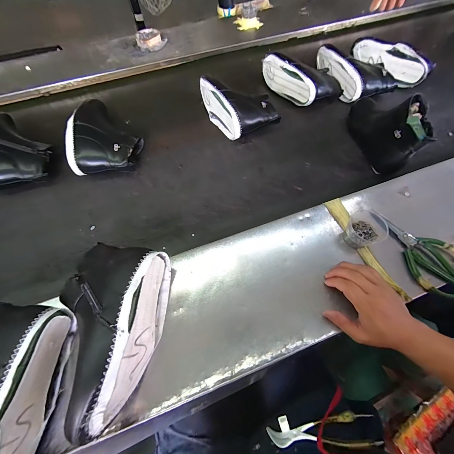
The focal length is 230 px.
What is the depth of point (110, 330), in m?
0.294
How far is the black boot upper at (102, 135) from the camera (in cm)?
58.3
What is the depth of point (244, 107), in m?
0.583
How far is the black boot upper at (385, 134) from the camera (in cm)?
54.7
